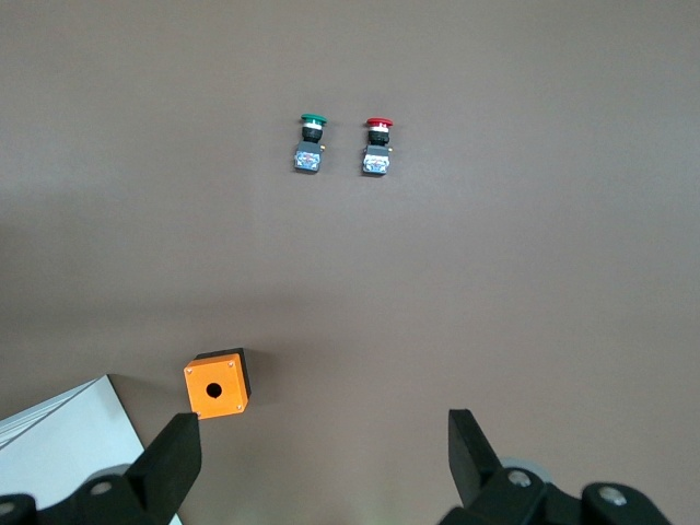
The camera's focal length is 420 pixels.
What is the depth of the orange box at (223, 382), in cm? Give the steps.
Actual size ~ 8.2 cm
Edges: (187, 388), (247, 379)
Size in the image = sqrt((247 - 187)**2 + (388 - 379)**2) = 61 px
Depth = focal length * actual size / size in the image = 420 * 8.2 / 61 = 56.5 cm
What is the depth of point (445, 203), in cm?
65.3
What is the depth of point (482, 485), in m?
0.113
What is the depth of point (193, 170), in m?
0.625
